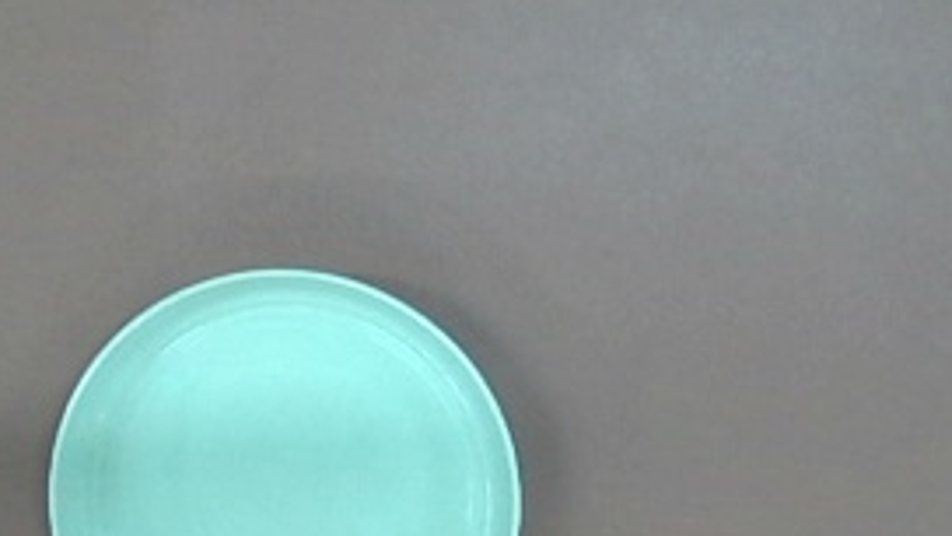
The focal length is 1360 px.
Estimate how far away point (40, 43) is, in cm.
56.5
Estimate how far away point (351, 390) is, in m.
0.583
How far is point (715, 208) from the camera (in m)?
0.574
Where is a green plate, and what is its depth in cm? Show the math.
Pixel: (285, 485)
Edge pixels: (50, 500), (519, 500)
Size in pixels = 519 - 50 = 469 px
True size ~ 19.7 cm
Distance from the camera = focal length * true size / size in pixels = 1360 * 19.7 / 469 = 57.1 cm
